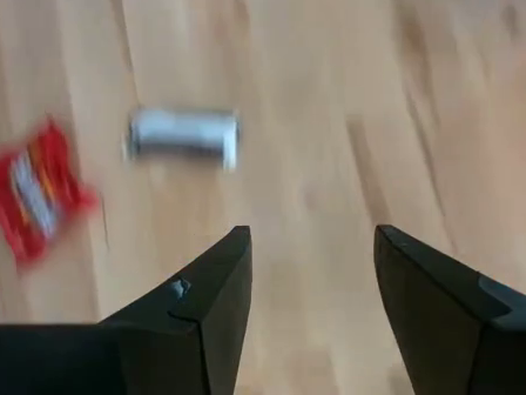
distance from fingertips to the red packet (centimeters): 20.6
